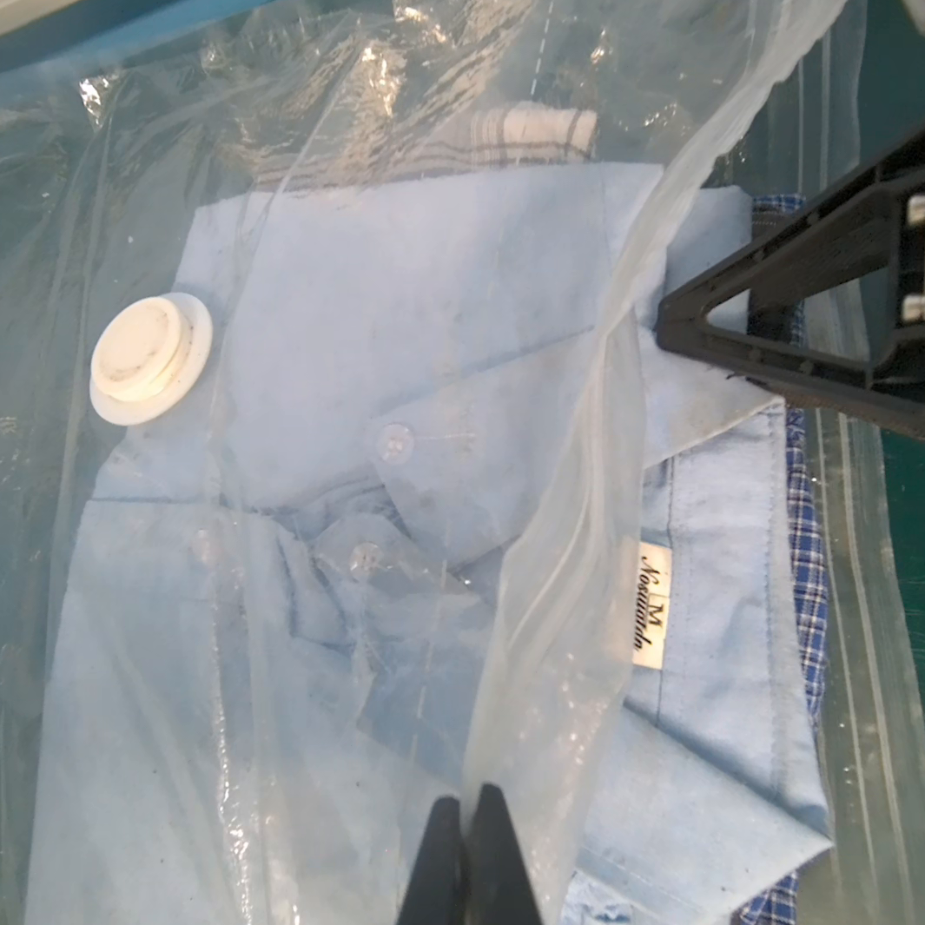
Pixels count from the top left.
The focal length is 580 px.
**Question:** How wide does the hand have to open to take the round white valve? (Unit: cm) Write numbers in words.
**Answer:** Five centimetres

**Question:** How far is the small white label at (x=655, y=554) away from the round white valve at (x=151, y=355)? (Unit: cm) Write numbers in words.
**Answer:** Eighteen centimetres

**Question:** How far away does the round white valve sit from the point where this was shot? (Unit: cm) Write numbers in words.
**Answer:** Twenty-one centimetres

